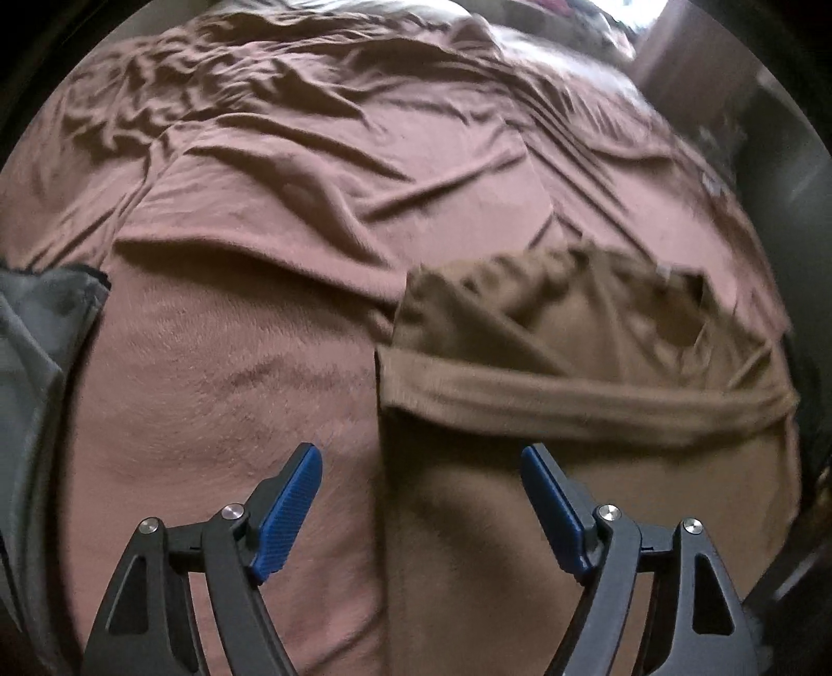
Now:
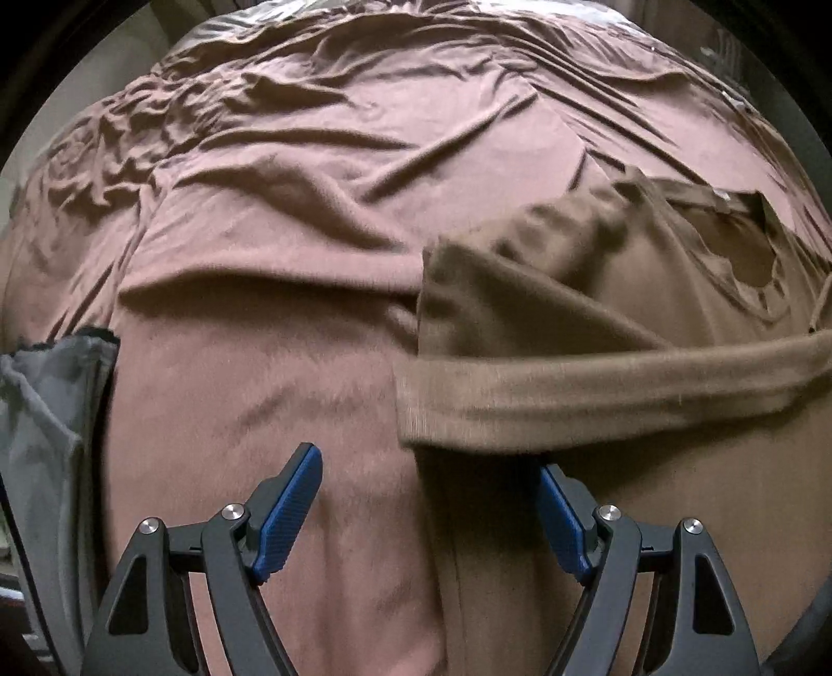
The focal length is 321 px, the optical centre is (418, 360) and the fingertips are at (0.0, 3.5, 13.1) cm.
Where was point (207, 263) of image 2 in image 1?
[219, 239]
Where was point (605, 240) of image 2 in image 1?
[547, 292]
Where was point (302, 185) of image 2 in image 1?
[314, 191]
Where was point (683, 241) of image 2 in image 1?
[615, 303]
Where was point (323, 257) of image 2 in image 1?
[323, 259]
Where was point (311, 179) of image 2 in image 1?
[323, 188]
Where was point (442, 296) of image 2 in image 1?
[418, 309]
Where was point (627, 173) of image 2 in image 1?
[582, 242]
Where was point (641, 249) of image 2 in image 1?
[578, 304]
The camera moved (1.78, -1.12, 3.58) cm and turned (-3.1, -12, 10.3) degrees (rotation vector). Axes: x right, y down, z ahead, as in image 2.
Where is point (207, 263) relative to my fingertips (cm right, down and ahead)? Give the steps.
Match in image 1: (219, 239)
Lens distortion: noticeable, but triangulation still works here
Corrected for the turn = (219, 239) rotated by (3.1, 12, -10.3) degrees = (282, 261)
Shift in x = 282 - 207 = 75 px
Pixels from centre = 282 - 418 = -136 px
Depth = (focal length * move right - pixels from centre * move ahead) / shift = (321 * 1.78 - (-136) * 3.58) / 75 = (571.38 - (-486.88)) / 75 = 1058.26 / 75 = 14.1 cm
Right of the camera: about -11.5 cm
Down from the camera: about -5.2 cm
Offset = (right, down, depth) - fingertips = (-11.5, -5.2, 14.1) - (0.0, 3.5, 13.1) = (-11.5, -8.7, 1.0) cm
Between the fingers? no
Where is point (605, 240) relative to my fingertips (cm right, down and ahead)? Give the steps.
Match in image 1: (547, 292)
Lens distortion: too large to triangulate
Estimated depth: about 13.6 cm
Right of the camera: about 9.5 cm
Down from the camera: about -6.1 cm
Offset = (right, down, depth) - fingertips = (9.5, -6.1, 13.6) - (0.0, 3.5, 13.1) = (9.5, -9.6, 0.5) cm
Between the fingers? no
